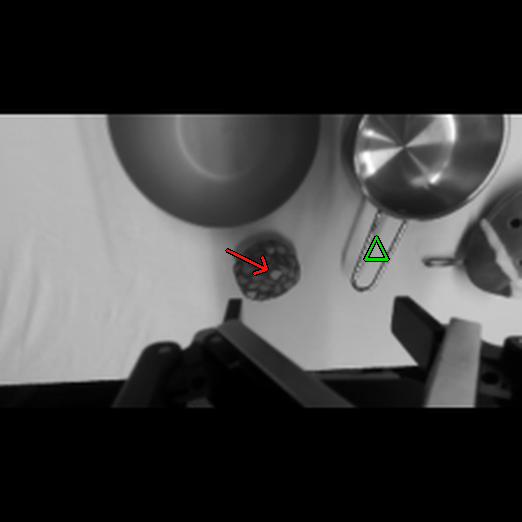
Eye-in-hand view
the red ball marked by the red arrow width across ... 67 mm
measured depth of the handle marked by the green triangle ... 333 mm
